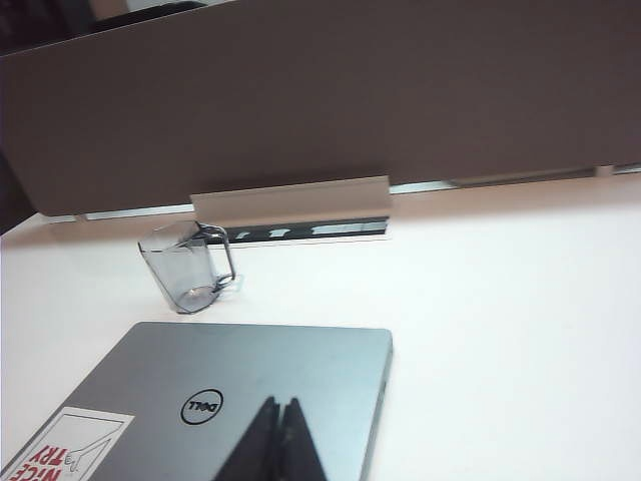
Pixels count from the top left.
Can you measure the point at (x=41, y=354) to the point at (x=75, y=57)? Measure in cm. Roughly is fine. 49cm
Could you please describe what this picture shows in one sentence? A closed grey Dell laptop with a sticker on its lid lies on a white desk near a clear cup with a handle, in front of a dark panel, with dark gripper tips at the bottom edge.
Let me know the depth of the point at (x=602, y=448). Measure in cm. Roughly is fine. 34cm
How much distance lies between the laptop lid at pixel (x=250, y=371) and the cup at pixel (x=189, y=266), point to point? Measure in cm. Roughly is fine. 18cm
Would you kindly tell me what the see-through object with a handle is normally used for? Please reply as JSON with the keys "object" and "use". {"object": "clear cup", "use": "holding drinks"}
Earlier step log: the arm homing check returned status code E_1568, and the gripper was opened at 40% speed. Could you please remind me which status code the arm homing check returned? E_1568
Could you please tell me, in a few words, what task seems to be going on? Possibly reaching towards items on a desk
